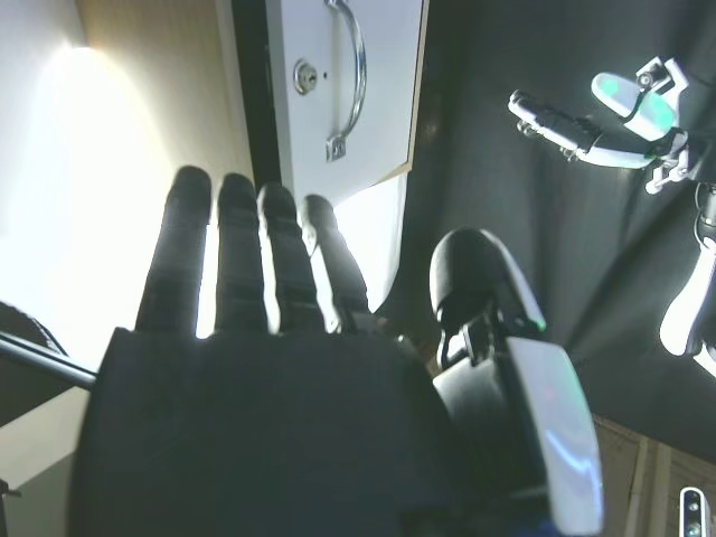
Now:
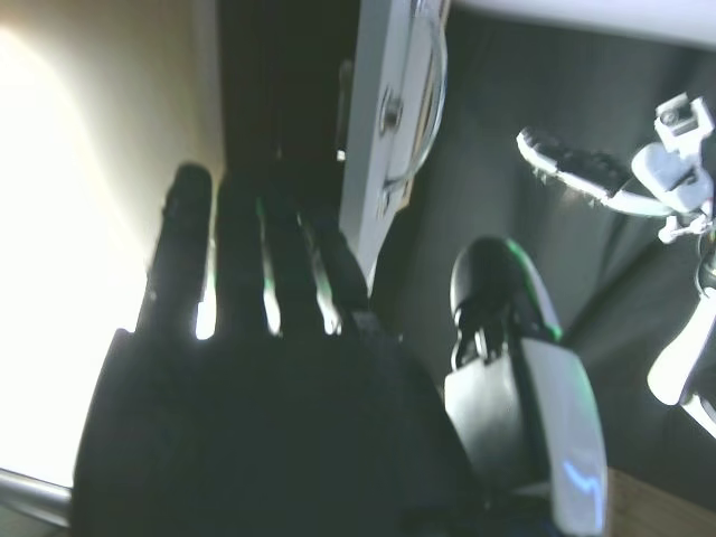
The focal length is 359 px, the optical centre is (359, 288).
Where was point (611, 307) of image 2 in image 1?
[633, 273]
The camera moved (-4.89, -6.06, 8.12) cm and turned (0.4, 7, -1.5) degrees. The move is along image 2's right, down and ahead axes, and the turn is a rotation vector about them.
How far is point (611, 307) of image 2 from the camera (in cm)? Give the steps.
In image 1: (633, 273)
Lens distortion: too large to triangulate
Depth by eye ≈ 88.7 cm
